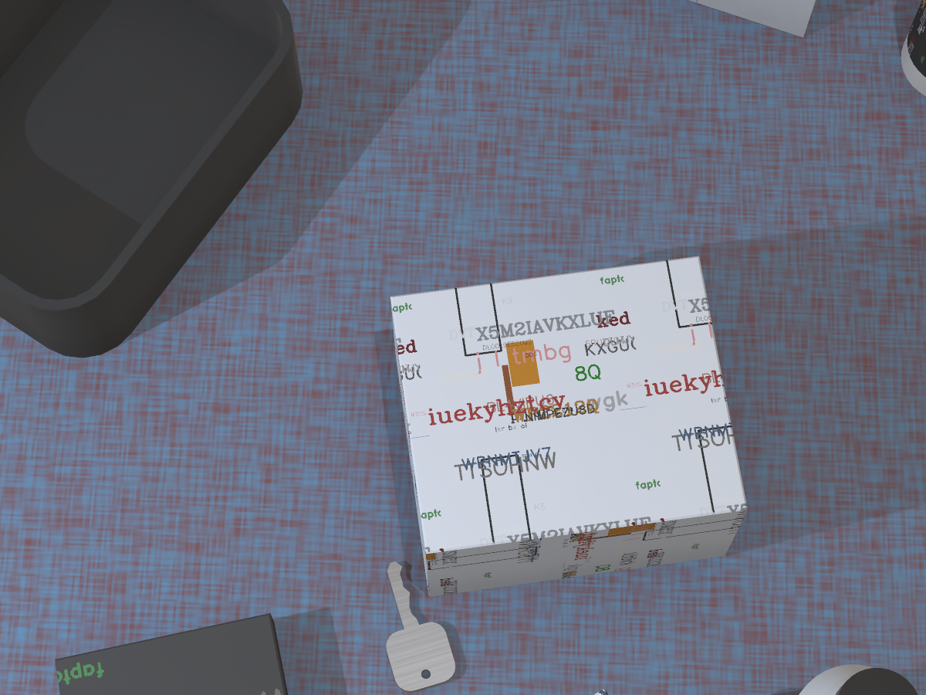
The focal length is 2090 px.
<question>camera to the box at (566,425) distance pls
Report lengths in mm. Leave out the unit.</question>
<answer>836</answer>
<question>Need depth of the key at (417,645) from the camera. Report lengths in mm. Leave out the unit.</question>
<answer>882</answer>
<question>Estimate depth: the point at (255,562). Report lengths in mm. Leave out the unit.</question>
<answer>898</answer>
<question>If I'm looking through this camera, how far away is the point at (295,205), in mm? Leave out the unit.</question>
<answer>953</answer>
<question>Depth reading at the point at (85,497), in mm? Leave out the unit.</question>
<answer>907</answer>
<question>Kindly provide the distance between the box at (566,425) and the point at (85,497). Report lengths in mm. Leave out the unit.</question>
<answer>220</answer>
